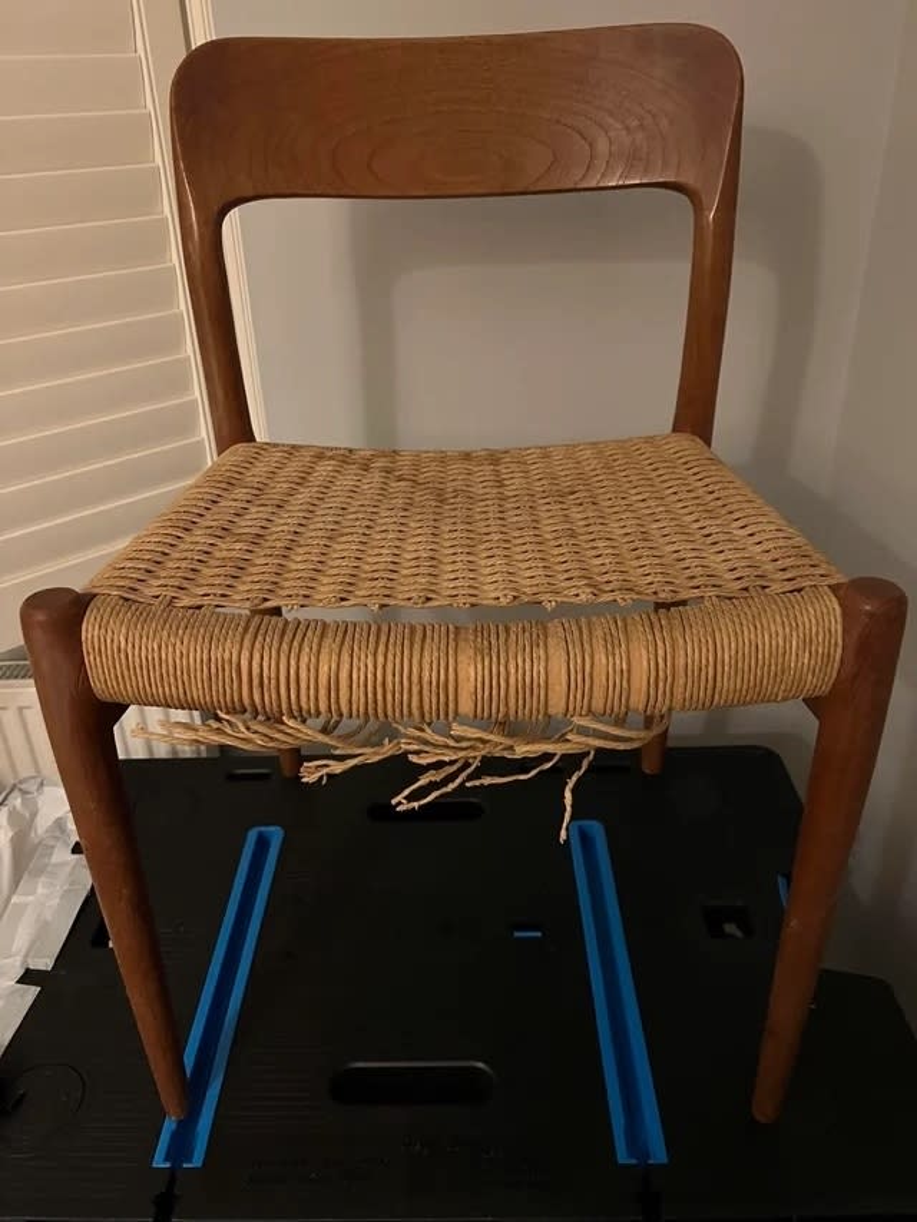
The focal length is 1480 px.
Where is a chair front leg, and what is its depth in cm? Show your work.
Location: (830, 818)
Edge pixels: (765, 1119), (881, 582)
Apparent span = √((881 − 765)² + (1119 − 582)²) = 549 px
Real span ≈ 34.6 cm
Depth = focal length × real span / apparent span = 1480 × 34.6 / 549 = 93.3 cm
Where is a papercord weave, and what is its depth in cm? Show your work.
Location: (463, 530)
Edge pixels: (96, 576), (795, 530)
Apparent span = √((795 − 96)² + (576 − 530)²) = 701 px
Real span ≈ 49.2 cm
Depth = focal length × real span / apparent span = 1480 × 49.2 / 701 = 103.9 cm
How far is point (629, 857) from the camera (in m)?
1.259
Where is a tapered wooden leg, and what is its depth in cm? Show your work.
Location: (103, 821)
Edge pixels: (43, 593), (181, 1113)
Apparent span = √((181 − 43)² + (1113 − 593)²) = 538 px
Real span ≈ 34.2 cm
Depth = focal length × real span / apparent span = 1480 × 34.2 / 538 = 94.1 cm
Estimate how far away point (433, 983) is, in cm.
113.8
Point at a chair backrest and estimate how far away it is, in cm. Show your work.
Location: (460, 149)
Edge pixels: (176, 158), (735, 145)
Apparent span = √((735 − 176)² + (158 − 145)²) = 559 px
Real span ≈ 44.3 cm
Depth = focal length × real span / apparent span = 1480 × 44.3 / 559 = 117.3 cm
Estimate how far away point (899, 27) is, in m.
1.320
